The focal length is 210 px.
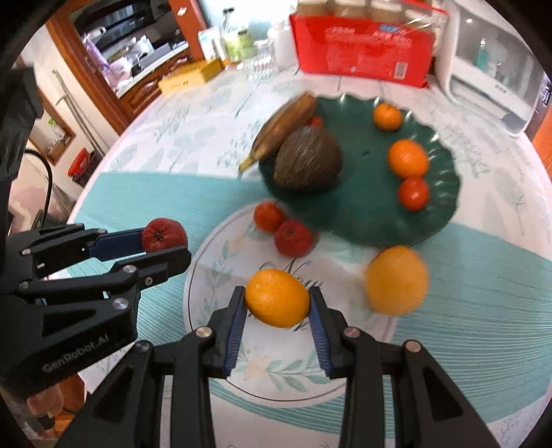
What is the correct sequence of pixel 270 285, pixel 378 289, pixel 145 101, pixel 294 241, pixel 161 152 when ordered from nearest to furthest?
pixel 270 285 → pixel 378 289 → pixel 294 241 → pixel 161 152 → pixel 145 101

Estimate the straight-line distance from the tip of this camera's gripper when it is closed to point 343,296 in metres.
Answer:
0.071

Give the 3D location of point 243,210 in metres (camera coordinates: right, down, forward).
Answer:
(-0.036, -0.029, 0.225)

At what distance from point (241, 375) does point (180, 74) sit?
0.677 m

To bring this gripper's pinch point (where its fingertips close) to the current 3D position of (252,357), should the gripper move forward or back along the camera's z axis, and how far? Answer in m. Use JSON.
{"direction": "forward", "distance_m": 0.032}

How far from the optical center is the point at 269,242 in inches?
8.01

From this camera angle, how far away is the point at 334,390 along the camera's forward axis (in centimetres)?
13.7

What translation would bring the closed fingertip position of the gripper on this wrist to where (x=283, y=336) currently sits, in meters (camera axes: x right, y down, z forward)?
(0.005, 0.048, 0.036)

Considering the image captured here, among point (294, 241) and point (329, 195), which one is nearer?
point (294, 241)

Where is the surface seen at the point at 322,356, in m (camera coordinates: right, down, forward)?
(0.019, 0.051, 0.078)

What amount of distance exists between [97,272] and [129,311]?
27.7 cm

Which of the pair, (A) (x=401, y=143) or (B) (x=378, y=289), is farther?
(A) (x=401, y=143)

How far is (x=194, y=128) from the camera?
0.323m

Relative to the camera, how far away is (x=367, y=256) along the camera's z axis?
0.592ft

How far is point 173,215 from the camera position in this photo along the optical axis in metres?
0.243

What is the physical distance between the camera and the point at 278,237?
0.179 meters

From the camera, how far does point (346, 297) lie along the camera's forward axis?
169 millimetres

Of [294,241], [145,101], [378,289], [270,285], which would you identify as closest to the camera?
[270,285]

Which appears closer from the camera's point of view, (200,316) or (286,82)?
(200,316)

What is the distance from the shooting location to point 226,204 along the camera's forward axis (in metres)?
0.233

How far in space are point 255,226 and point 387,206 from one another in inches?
5.37

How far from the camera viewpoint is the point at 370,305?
16.2cm

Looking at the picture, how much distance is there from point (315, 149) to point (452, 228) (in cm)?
17.2

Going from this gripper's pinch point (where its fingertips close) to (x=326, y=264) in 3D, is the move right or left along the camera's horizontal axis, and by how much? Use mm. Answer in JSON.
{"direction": "right", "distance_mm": 43}

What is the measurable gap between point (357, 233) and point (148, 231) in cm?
16.3

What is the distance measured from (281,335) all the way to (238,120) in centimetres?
31.7

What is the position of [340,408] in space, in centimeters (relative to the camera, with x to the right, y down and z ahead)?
(5.4, 14.5, 12.8)
